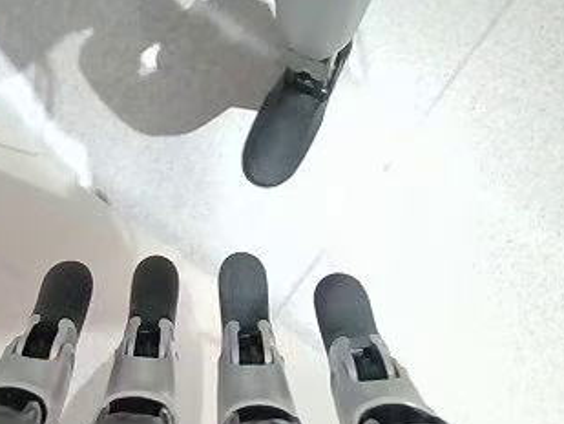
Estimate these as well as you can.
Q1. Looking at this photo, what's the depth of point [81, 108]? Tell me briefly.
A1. 58.5 cm.

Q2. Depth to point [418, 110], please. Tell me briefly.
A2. Depth: 62.5 cm.

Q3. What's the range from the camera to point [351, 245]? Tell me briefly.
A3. Around 61.5 cm.

